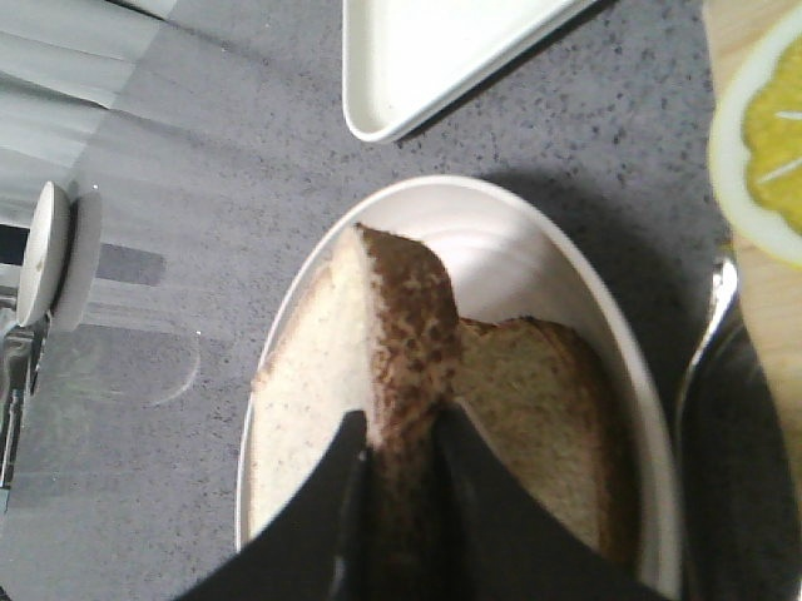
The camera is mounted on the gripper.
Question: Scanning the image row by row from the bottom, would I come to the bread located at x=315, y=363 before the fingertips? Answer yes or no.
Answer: No.

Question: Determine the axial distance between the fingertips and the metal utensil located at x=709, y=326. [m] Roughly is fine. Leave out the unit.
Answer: 0.03

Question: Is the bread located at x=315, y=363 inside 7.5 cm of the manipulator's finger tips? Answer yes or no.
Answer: Yes.

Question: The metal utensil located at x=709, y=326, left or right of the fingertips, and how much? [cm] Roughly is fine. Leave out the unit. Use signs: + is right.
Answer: 7

